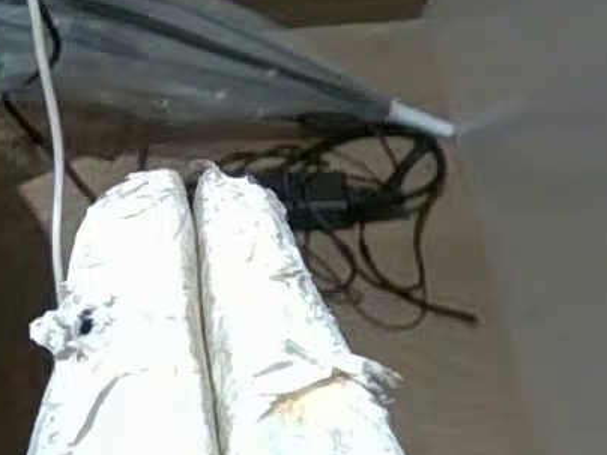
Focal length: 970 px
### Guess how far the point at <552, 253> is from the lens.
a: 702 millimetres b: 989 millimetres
a: 702 millimetres

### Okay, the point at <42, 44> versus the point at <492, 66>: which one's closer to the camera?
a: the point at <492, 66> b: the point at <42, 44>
b: the point at <42, 44>

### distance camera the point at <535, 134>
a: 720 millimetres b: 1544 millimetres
a: 720 millimetres

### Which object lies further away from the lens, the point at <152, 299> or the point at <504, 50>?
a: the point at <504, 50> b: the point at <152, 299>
a: the point at <504, 50>

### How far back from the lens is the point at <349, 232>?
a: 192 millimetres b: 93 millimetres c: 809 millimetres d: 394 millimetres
c: 809 millimetres

